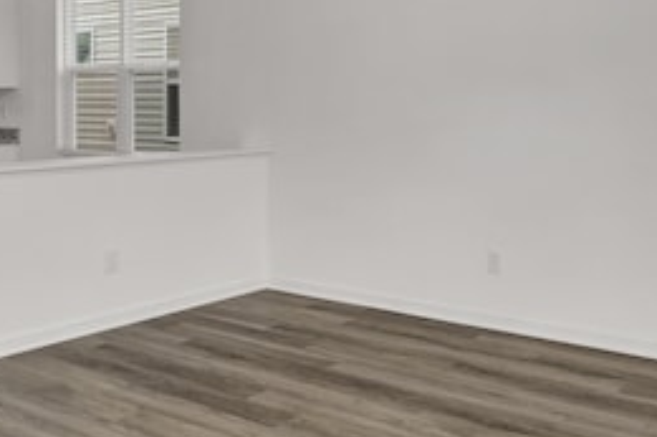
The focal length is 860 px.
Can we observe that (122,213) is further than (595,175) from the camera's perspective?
Yes

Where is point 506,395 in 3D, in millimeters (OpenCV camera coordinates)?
(731, 711, 3543)

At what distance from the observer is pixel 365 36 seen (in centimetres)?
488

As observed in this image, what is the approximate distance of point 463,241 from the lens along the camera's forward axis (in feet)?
15.1

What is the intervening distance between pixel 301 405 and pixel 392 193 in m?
1.65

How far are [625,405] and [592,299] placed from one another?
0.84 m

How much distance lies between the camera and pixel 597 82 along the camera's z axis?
3936 millimetres

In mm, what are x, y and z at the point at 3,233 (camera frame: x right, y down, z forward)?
(-1480, 47, 4364)

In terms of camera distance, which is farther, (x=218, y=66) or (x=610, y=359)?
(x=218, y=66)

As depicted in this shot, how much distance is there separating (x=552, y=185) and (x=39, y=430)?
2.42m

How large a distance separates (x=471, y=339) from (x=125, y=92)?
367 cm

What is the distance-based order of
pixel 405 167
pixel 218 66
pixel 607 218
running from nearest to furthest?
1. pixel 607 218
2. pixel 405 167
3. pixel 218 66

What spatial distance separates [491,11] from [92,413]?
101 inches

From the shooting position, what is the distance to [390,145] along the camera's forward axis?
4.84 meters

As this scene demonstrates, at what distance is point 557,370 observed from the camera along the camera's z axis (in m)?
3.83

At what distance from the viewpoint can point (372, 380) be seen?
3797 millimetres

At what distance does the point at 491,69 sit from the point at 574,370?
155 centimetres

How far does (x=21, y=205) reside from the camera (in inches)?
174

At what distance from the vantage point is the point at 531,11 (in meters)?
4.14

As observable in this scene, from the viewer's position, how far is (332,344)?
4.34 metres

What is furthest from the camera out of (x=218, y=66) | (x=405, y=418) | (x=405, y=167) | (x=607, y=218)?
(x=218, y=66)

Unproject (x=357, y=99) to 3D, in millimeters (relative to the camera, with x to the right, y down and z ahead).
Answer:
(176, -688, 4974)

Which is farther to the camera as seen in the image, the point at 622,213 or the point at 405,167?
the point at 405,167
